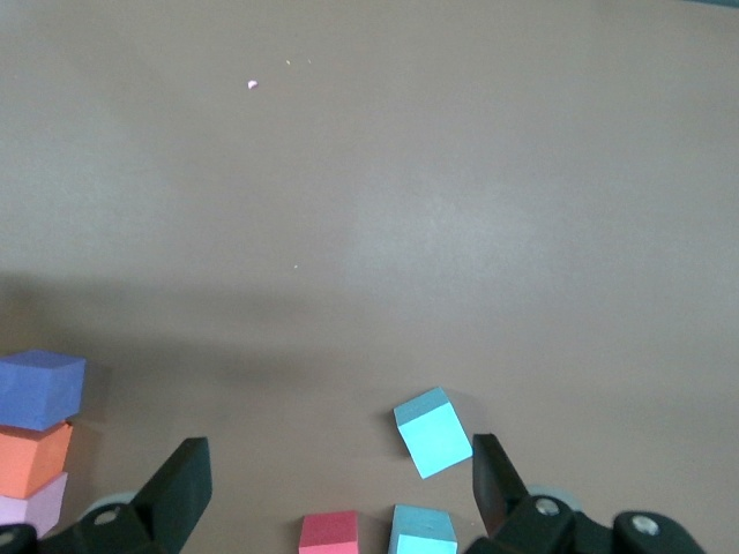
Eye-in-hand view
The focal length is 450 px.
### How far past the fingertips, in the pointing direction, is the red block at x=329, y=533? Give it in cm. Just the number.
27.8

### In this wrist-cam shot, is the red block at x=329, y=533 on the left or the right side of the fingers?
left

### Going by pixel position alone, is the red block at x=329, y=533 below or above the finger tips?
below

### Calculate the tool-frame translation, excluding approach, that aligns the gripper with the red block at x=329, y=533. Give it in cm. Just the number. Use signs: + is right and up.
[-3.1, -24.3]

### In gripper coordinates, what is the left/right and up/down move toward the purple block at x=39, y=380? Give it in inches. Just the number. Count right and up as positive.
[-12.3, -2.8]

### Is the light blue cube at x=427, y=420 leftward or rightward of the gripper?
right

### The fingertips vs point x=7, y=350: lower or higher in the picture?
lower

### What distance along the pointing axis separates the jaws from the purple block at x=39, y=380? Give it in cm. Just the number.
26.5

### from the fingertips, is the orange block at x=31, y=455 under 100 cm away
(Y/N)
Y

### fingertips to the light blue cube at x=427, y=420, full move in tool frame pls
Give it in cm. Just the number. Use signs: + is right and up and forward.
[6.9, -11.5, 27.3]

